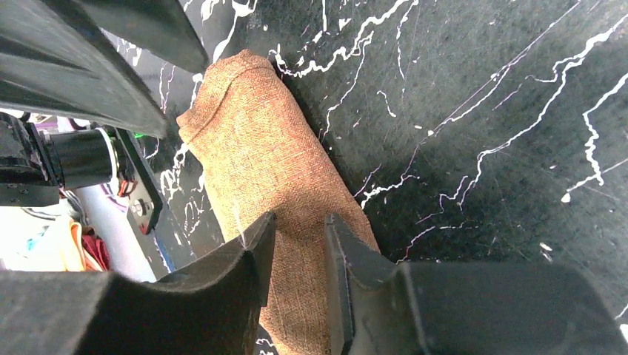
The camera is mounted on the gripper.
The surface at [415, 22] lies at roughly 11.7 cm from the camera.
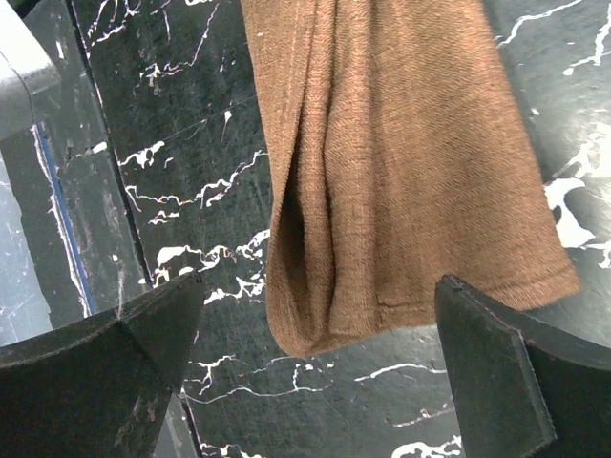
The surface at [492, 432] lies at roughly 9.4 cm from the camera.
